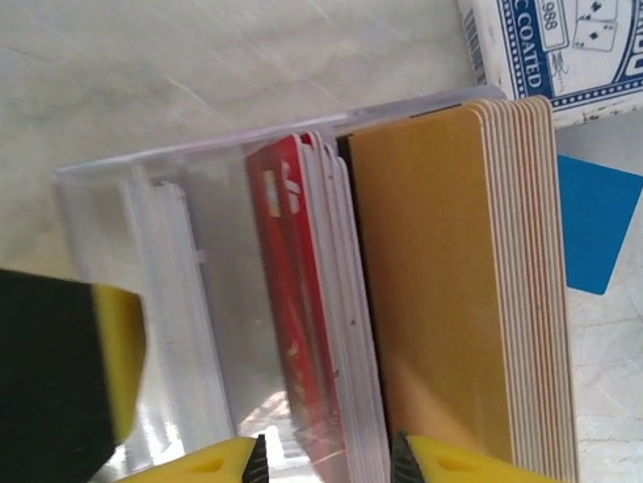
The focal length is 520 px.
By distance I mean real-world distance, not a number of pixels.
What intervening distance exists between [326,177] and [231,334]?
87 mm

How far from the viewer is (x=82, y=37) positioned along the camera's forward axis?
0.530 feet

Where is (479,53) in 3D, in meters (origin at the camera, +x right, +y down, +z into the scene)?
(0.043, -0.051, 0.143)

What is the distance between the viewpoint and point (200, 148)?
16.4 centimetres

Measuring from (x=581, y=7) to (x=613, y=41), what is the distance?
0.012 metres

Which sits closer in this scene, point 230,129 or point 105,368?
point 105,368

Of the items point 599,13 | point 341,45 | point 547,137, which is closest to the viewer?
point 547,137

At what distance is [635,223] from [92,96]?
0.175 metres

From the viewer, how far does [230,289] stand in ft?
0.553

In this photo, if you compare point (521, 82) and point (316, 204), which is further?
point (521, 82)

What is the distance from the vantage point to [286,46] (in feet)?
0.523

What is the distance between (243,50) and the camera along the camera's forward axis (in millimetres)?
160

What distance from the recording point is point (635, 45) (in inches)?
5.40

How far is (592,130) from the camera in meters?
0.159

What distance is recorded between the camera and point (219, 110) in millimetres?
163

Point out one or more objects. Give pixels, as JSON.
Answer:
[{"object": "red credit cards", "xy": [307, 334]}]

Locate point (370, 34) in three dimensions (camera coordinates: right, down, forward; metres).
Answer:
(0.015, -0.062, 0.158)

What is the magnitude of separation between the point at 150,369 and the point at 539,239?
0.135 metres
